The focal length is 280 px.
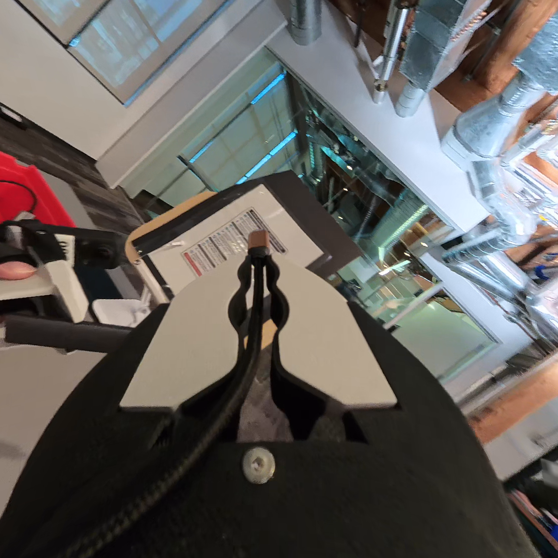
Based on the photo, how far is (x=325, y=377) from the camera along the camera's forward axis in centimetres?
7.2

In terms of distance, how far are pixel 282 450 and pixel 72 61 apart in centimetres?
348.3

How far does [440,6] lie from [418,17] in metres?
0.191

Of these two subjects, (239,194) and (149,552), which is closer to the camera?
(149,552)

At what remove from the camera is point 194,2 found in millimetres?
2617

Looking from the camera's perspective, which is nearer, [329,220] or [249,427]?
[329,220]

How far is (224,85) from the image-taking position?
3.244 m

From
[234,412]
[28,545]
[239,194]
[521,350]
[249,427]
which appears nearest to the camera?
[28,545]

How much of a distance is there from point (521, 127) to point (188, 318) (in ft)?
11.926

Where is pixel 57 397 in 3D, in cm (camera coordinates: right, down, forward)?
(-30.7, 16.5, 36.8)

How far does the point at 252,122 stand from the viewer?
15.088 ft

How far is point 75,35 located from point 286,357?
11.343 feet

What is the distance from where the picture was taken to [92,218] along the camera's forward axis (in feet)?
7.500

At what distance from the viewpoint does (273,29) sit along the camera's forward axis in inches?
115.19

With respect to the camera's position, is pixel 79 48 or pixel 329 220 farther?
pixel 79 48

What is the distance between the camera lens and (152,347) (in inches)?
3.03

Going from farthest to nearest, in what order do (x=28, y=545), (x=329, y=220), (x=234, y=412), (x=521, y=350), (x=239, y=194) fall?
(x=521, y=350)
(x=329, y=220)
(x=239, y=194)
(x=234, y=412)
(x=28, y=545)

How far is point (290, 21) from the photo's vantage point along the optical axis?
9.786ft

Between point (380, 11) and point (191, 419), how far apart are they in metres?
4.137

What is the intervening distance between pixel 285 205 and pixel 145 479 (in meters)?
0.570

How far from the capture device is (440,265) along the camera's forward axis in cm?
381.6

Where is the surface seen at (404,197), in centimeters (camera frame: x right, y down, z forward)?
(172.7, -113.5, 394.7)

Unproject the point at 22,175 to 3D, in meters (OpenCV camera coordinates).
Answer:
(-0.480, -0.192, 0.481)
